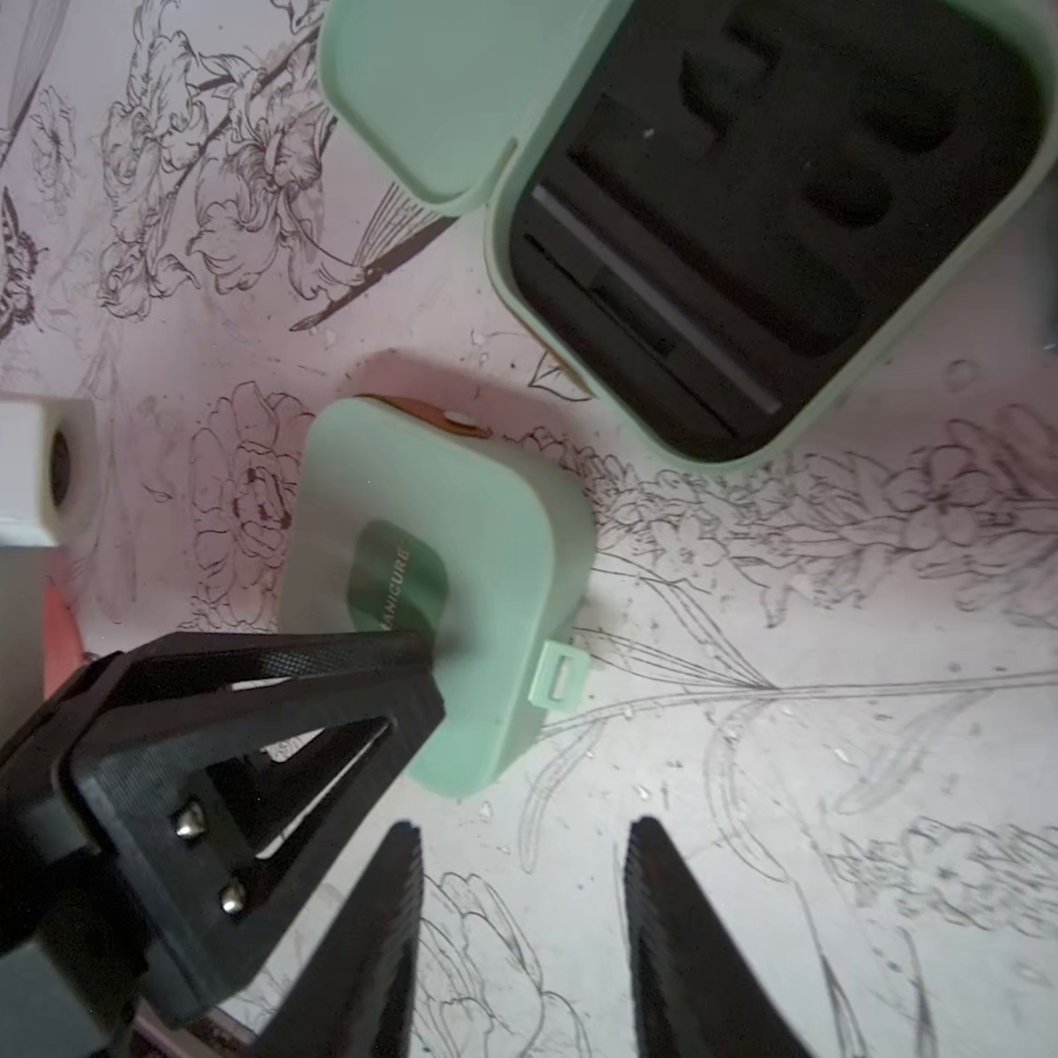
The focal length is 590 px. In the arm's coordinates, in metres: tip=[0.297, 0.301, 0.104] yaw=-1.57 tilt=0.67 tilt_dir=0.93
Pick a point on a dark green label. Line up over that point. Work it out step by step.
Dark green label: at (400, 571)
Where the gripper would land: (698, 680)
Error right in the image ≈ -0.091 m
Error up in the image ≈ 0.025 m
Image right, in the arm's axes = (cos(yaw), sin(yaw)) = (cos(-1.57), sin(-1.57)) = (0.001, -1.000)
Image up, in the arm's axes = (-sin(yaw), cos(yaw)) = (1.000, 0.001)
Move = error right × image right + error up × image up = -0.091 × (0.001, -1.000) + 0.025 × (1.000, 0.001) = (0.025, 0.091) m
Goal = tip + move = (0.297, 0.301) + (0.025, 0.091) = (0.322, 0.392) m
Length of the move = √(0.025² + 0.091²) = 0.094 m
Already lined up (within 0.02 m)? 0.094 ≥ 0.02, so no
